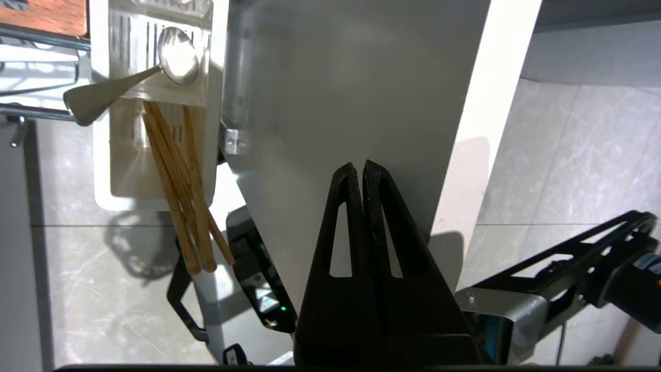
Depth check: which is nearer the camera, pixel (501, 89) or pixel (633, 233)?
Pixel (501, 89)
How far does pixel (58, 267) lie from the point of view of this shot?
75.0 cm
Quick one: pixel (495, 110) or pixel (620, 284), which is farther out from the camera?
Pixel (620, 284)
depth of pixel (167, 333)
93.4 cm
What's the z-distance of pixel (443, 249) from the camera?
11.3 cm
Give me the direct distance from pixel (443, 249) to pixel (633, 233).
40.3 cm
